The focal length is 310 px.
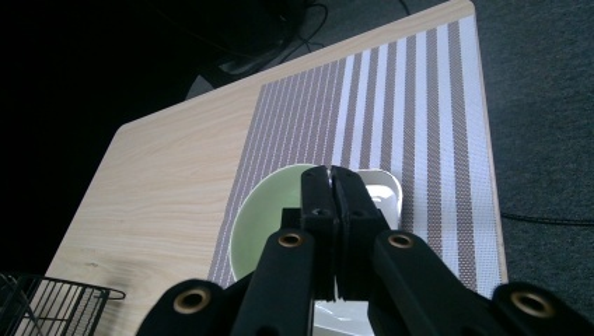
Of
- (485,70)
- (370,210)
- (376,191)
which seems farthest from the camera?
(485,70)

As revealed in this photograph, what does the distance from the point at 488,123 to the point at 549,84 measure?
34.85 inches

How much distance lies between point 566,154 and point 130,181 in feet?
3.496

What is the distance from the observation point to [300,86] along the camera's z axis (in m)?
0.442

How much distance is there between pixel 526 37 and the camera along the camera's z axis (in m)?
1.007

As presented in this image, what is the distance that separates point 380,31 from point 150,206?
1.492ft

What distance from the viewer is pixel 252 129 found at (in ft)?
1.498

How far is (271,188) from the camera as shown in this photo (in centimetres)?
29.3

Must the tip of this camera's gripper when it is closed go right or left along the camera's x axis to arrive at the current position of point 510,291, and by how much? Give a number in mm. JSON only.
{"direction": "right", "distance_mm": 30}

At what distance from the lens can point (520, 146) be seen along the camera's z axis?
87.0cm

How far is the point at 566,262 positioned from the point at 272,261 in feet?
3.038

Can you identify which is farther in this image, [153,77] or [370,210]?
[153,77]

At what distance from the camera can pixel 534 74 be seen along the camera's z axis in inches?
36.88

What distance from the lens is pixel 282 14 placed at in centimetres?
174.6

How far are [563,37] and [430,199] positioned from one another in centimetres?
107.5

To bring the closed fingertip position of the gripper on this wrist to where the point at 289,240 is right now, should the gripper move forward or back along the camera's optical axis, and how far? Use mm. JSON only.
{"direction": "back", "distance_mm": 41}

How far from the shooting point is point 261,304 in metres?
0.052

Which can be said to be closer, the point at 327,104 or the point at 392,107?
the point at 392,107

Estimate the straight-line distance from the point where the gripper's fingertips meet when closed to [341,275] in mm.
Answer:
39

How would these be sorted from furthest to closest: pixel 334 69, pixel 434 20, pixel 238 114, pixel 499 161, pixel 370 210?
pixel 499 161
pixel 238 114
pixel 334 69
pixel 434 20
pixel 370 210

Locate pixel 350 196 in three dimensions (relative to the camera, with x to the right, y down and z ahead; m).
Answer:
(0.015, 0.008, 0.087)

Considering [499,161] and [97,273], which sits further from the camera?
[499,161]

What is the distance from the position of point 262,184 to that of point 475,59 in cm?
24.6

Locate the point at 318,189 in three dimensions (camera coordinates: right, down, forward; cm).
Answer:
(0.7, 0.7, 9.3)

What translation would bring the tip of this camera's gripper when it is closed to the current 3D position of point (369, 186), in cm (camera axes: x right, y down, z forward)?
(6.2, 1.2, 18.6)

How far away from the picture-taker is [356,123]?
0.351m

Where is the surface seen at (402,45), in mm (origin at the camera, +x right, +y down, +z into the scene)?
(128, -148, 367)
